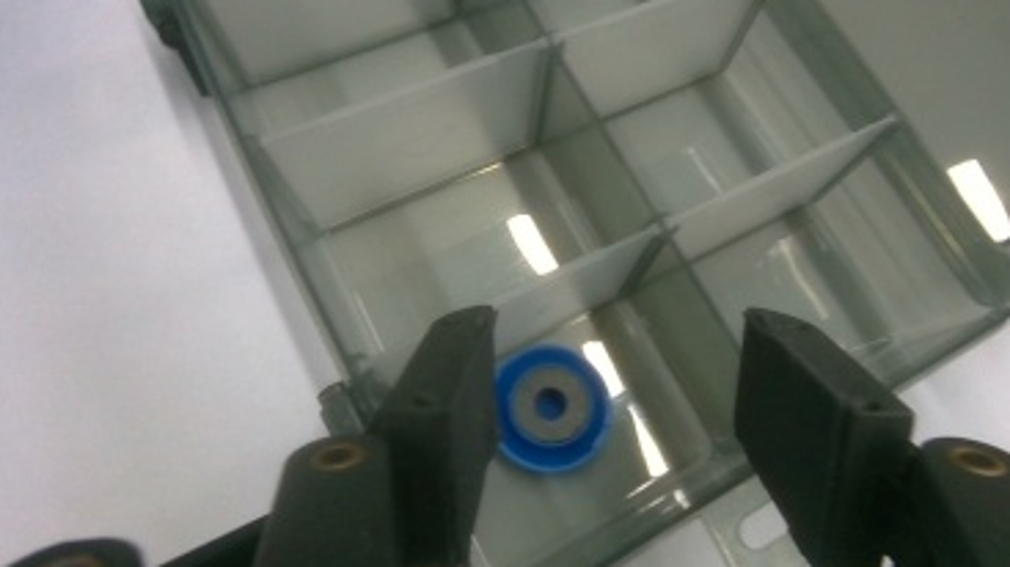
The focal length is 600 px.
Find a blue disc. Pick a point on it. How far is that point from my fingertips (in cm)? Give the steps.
Where the fingertips would meet: pixel (609, 357), depth ≈ 11.2 cm
Blue disc: pixel (554, 400), depth ≈ 13.9 cm
Forward = object depth - fingertip depth = 13.9 - 11.2 = 2.7 cm
Right of the fingertips ≈ -1.1 cm
Down from the fingertips ≈ 1.2 cm
Total distance = √(forward² + right² + down²) = √(2.7² + (-1.1)² + 1.2²) = 3.2 cm
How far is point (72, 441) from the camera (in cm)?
12.9
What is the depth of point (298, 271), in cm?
10.5
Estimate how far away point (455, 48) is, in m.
0.170
